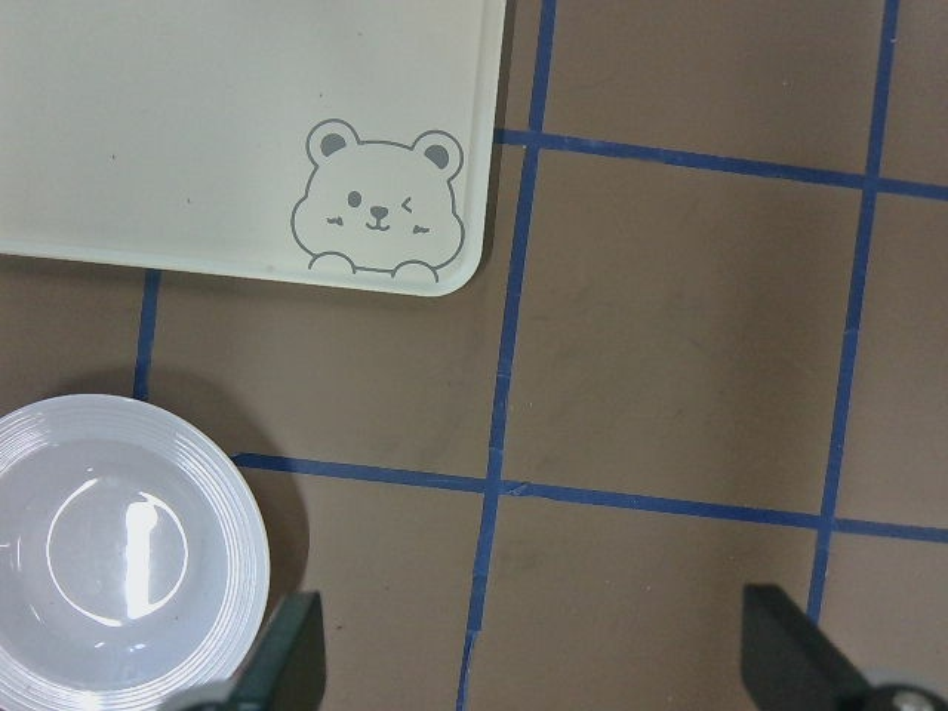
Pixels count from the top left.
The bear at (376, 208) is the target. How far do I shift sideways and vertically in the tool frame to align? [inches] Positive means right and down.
[-3.2, -4.8]
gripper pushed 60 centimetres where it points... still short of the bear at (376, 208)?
No.
